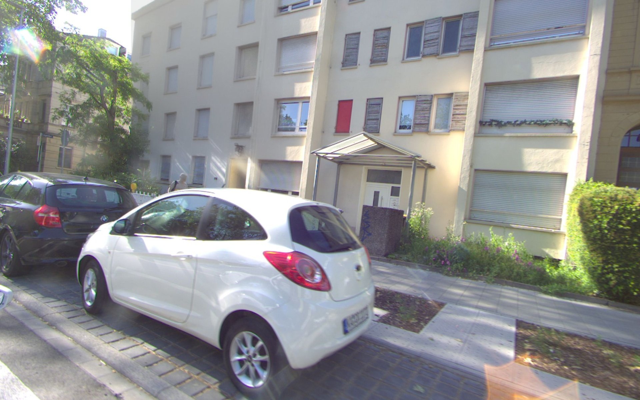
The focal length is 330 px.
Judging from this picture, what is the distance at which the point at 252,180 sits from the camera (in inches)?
626

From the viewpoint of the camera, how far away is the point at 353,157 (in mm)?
14103

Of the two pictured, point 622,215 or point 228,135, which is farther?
point 228,135

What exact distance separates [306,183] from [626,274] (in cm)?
1060

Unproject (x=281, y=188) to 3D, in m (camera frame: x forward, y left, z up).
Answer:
(15.36, 1.89, 0.90)

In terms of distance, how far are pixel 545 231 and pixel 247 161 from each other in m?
15.0

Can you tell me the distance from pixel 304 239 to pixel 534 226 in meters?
10.3

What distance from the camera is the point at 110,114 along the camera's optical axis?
20.7m

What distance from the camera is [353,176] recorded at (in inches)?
553

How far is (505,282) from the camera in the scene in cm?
732

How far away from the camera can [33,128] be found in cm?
3179

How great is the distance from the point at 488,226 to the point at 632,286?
4.73m

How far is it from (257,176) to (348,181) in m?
4.64

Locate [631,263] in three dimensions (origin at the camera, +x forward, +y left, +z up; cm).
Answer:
(616, -580, -99)

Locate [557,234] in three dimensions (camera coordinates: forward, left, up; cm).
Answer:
(984, -706, -74)

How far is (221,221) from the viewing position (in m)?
2.93

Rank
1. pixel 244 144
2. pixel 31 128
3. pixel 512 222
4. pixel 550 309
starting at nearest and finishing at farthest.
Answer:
1. pixel 550 309
2. pixel 512 222
3. pixel 244 144
4. pixel 31 128

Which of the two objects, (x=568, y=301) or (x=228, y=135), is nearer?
(x=568, y=301)

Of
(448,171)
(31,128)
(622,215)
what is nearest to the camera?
(622,215)

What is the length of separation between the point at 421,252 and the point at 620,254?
12.7 feet

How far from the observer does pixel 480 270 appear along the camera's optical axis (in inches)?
306

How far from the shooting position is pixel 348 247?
283cm

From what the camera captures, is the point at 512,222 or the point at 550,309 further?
the point at 512,222
